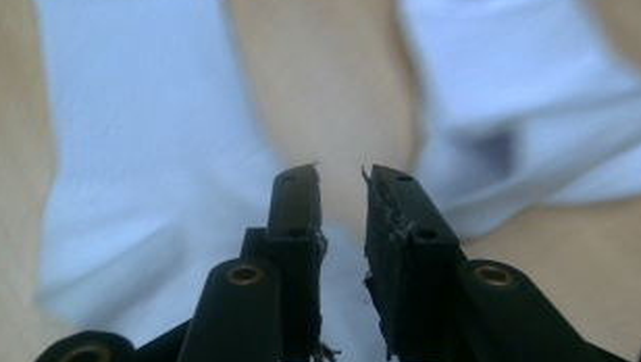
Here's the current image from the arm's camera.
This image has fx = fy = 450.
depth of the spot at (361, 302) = 154 millimeters
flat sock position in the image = (138, 134)
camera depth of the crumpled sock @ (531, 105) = 185 millimeters
